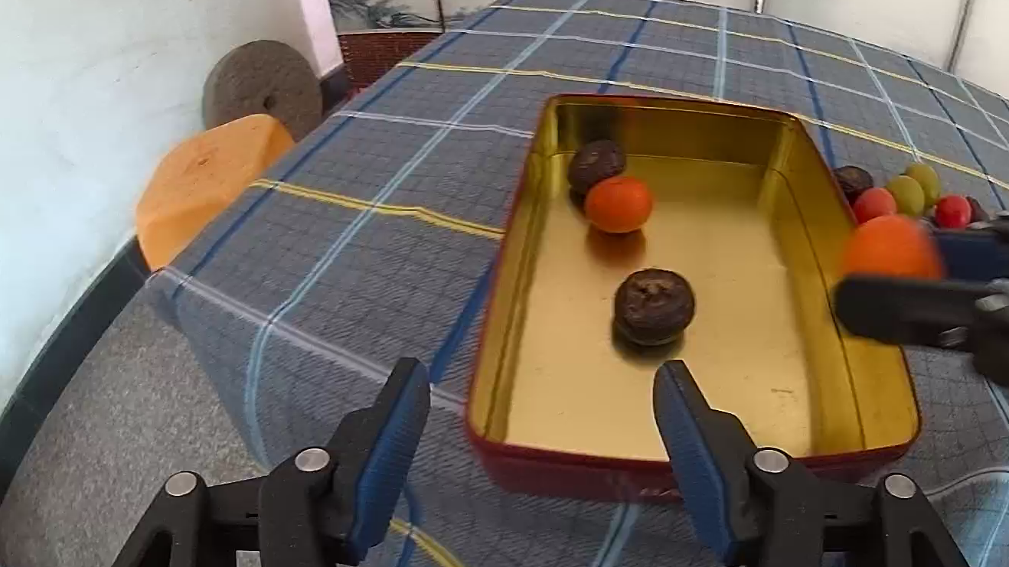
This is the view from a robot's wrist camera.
The picture puts the fruit at <619, 204> at a depth of 10.0 in.
The picture puts the small red tomato at <870, 204> at a depth of 9.9 in.
The true width of the fruit at <619, 204> is 1.5 in.
The fruit at <619, 204> lies at a distance from the small red tomato at <870, 204> of about 6.8 in.
